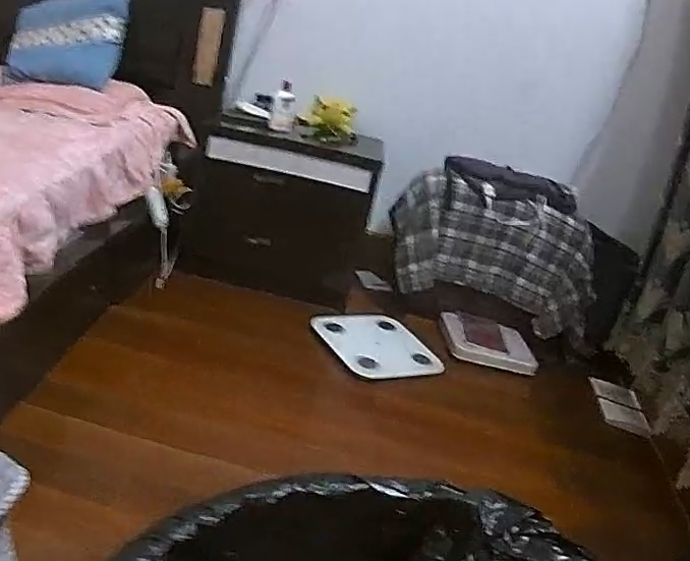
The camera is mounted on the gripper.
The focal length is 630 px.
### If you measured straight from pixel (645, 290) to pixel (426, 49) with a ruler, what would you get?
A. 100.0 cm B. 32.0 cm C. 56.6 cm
A. 100.0 cm

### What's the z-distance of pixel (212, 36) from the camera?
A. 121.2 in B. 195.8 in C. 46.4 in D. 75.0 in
D. 75.0 in

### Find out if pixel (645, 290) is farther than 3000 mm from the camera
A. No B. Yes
A. No

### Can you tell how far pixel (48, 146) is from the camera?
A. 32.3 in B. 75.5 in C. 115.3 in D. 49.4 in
D. 49.4 in

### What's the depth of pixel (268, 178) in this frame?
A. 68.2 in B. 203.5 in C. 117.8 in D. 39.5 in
A. 68.2 in

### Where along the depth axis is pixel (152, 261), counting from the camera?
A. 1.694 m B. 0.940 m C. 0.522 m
A. 1.694 m

